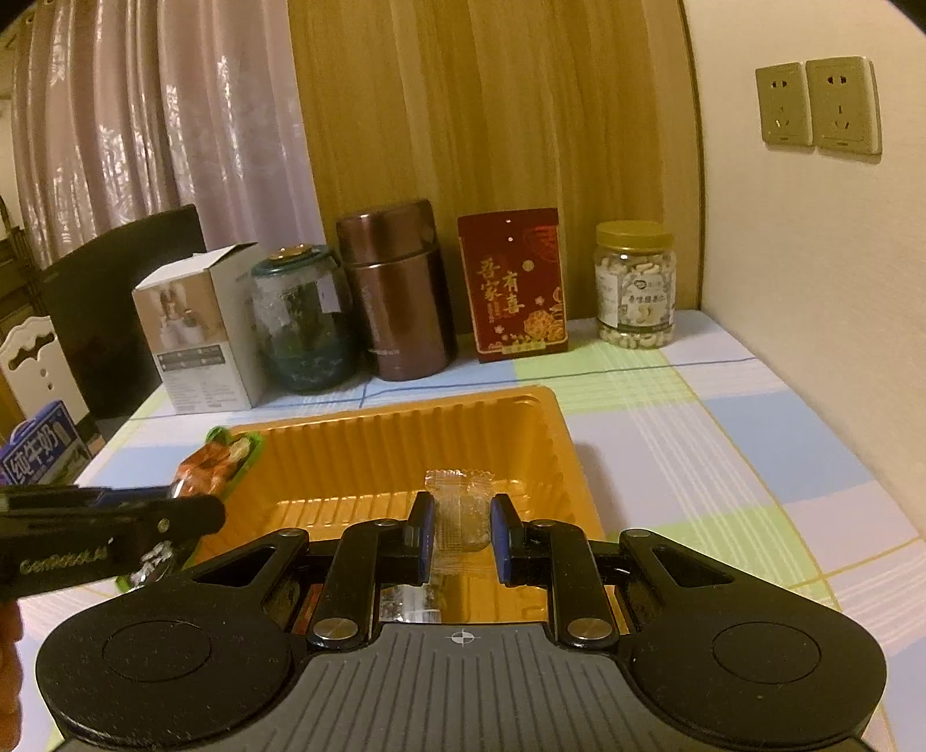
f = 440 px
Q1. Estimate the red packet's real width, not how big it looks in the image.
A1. 10.2 cm.

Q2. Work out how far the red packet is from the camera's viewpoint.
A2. 43.9 cm.

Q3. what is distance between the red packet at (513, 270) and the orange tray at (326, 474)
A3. 27.5 cm.

